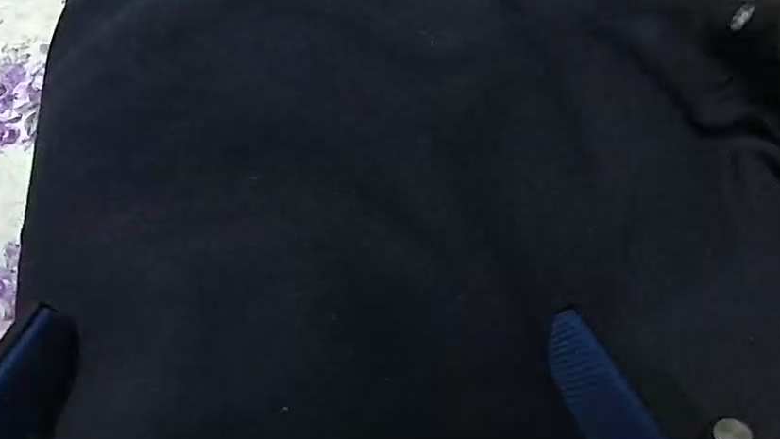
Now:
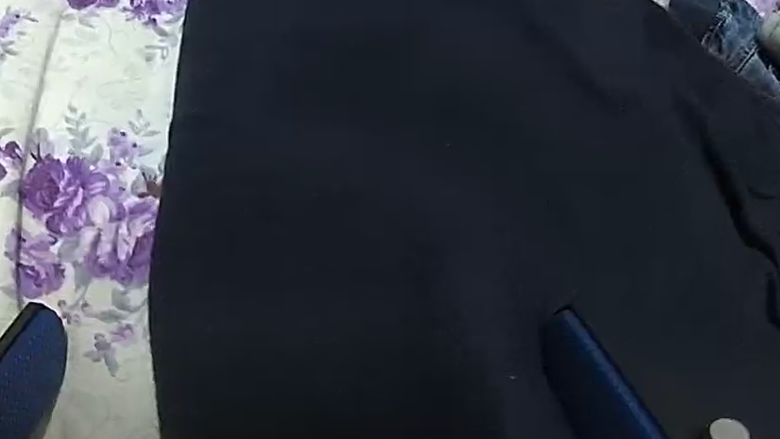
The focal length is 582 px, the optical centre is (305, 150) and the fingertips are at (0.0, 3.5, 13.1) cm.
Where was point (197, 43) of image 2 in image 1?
[45, 157]
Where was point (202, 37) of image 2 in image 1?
[48, 150]
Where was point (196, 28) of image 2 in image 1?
[44, 144]
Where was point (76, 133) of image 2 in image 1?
out of view
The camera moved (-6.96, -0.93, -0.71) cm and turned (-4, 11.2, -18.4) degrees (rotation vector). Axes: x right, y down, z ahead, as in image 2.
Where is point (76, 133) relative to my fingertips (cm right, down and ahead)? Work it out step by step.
Match in image 1: out of view, so can't triangulate
Estimated depth ~ 13.7 cm
Right of the camera ~ -5.7 cm
Down from the camera ~ -0.4 cm
From the fingertips = (right, down, depth) - fingertips = (-5.7, -0.4, 13.7) - (0.0, 3.5, 13.1) = (-5.7, -3.9, 0.6) cm
Between the fingers? no
